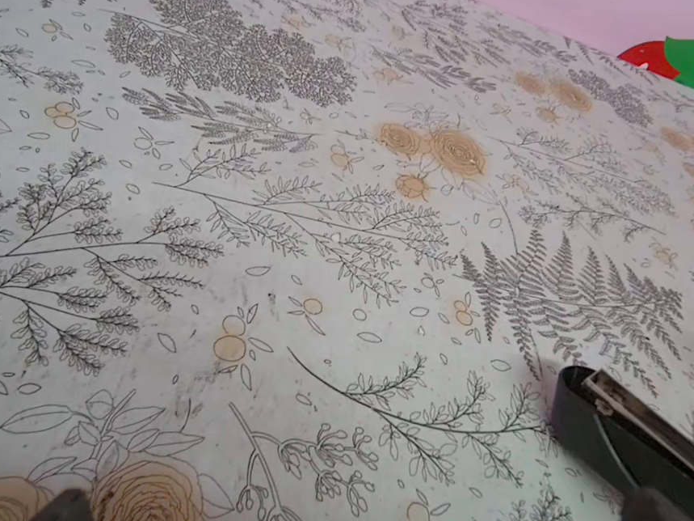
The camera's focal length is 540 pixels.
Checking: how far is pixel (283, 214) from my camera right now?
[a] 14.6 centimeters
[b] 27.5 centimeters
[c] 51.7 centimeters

b

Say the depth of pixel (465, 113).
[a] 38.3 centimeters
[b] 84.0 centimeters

a

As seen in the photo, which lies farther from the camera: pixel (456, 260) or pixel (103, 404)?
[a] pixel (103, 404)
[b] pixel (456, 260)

b

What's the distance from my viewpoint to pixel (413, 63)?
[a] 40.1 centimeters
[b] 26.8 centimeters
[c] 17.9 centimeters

a

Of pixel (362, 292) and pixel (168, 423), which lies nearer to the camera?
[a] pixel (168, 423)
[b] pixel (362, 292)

a

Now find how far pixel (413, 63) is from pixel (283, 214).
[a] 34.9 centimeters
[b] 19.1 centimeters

b

